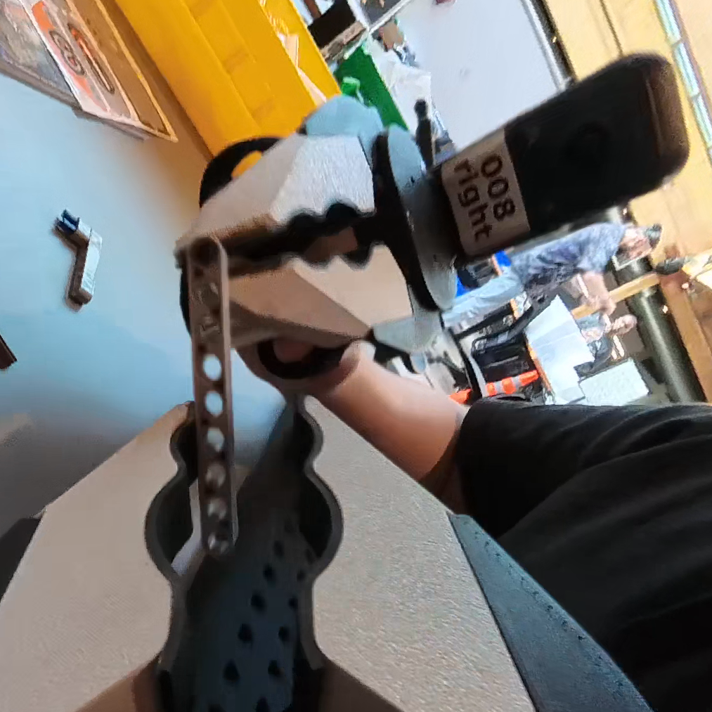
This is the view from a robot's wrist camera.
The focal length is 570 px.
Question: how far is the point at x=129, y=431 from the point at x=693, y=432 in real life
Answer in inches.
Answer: 12.9

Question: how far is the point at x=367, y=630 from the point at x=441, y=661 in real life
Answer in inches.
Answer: 0.4

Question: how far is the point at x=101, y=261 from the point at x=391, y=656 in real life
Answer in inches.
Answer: 11.9

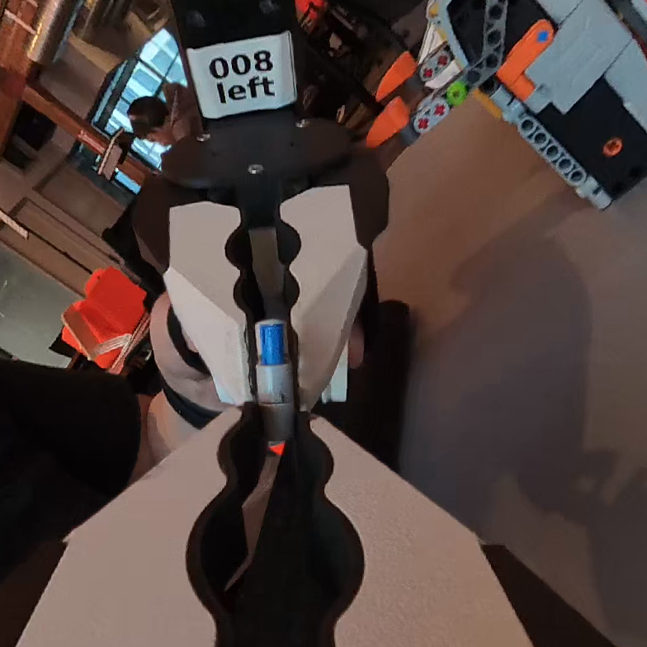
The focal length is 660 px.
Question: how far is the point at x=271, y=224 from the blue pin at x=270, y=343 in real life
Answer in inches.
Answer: 4.7

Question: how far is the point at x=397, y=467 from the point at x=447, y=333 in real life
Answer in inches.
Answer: 3.4

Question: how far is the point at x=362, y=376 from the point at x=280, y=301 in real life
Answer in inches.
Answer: 4.6

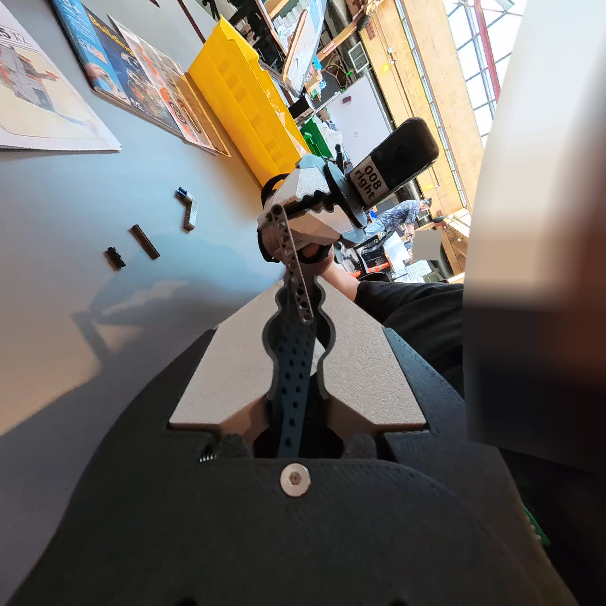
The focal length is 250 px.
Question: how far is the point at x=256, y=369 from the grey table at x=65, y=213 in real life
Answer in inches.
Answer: 7.8

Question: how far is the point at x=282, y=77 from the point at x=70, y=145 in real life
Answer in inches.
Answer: 48.7

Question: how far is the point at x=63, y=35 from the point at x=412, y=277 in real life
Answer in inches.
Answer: 166.6

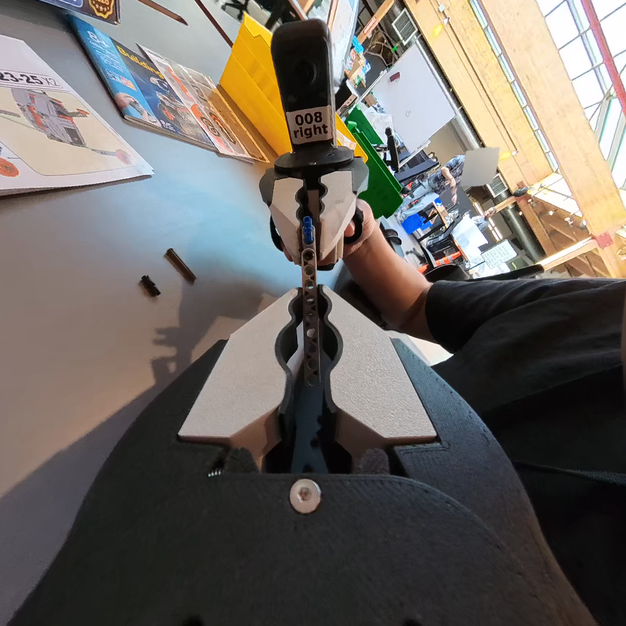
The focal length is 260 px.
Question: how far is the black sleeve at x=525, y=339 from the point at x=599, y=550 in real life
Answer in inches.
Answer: 7.0

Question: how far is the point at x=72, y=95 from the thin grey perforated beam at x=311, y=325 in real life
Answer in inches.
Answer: 11.6

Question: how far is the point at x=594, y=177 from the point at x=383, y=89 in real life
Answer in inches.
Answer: 184.7

